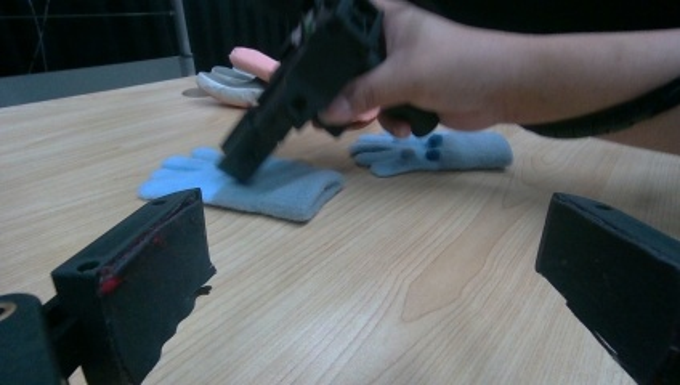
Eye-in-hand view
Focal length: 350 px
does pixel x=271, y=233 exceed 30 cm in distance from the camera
no
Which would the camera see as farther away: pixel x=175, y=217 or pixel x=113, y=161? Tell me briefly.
It's pixel x=113, y=161.
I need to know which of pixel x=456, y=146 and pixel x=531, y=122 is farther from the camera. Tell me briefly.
Pixel x=456, y=146 is further away.
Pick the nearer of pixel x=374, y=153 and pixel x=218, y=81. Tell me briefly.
I'd say pixel x=374, y=153.
